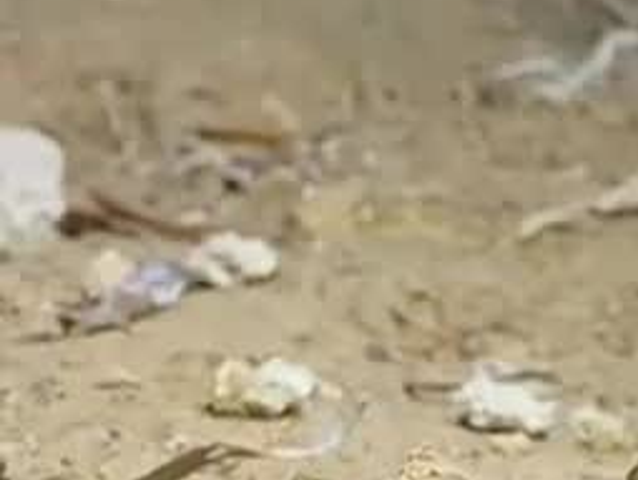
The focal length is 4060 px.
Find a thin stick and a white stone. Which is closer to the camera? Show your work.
Thin stick: pixel (614, 49), depth ≈ 118.2 cm
White stone: pixel (262, 388), depth ≈ 90.0 cm
Comparison: 90.0 < 118.2
Closer to the camera: white stone
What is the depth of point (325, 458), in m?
0.86
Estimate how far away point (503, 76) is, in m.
1.16
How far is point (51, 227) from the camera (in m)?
1.01
